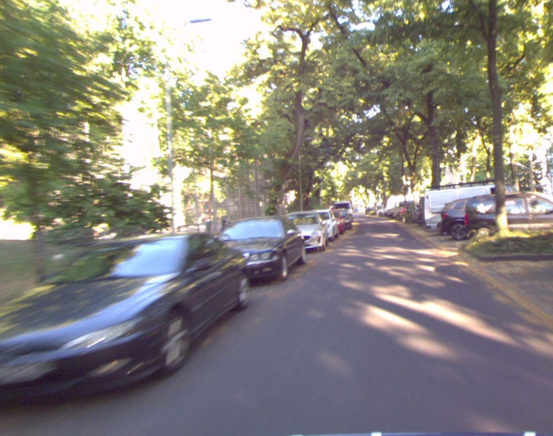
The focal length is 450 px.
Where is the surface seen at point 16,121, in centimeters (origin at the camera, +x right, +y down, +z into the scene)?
(-459, -180, 962)

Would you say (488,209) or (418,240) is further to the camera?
(418,240)

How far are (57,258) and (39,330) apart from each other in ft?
35.9

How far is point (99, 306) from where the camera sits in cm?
481

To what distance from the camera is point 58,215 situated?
16.2 m

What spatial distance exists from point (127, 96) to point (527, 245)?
1010 centimetres

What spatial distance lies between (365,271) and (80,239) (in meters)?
9.65

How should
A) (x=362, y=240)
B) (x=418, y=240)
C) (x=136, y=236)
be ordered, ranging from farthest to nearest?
(x=362, y=240) → (x=418, y=240) → (x=136, y=236)

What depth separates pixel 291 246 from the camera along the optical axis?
36.5 ft

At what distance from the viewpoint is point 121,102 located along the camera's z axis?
10011mm

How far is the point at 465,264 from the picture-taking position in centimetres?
1104

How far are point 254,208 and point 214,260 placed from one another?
27.5 meters

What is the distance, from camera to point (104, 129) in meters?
10.4

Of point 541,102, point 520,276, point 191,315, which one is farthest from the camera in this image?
point 541,102

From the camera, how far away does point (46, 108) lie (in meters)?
8.81

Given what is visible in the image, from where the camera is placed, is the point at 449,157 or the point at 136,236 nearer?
the point at 136,236

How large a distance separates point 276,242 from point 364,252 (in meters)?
5.78

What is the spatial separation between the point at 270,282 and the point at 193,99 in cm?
1016

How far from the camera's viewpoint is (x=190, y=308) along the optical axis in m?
5.22

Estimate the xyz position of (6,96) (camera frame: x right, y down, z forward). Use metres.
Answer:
(-4.75, -2.24, 9.61)

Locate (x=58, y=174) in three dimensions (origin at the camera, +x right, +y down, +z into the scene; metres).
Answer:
(-3.68, -0.79, 9.11)

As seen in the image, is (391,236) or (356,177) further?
(356,177)

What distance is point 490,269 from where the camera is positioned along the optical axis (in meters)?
9.81
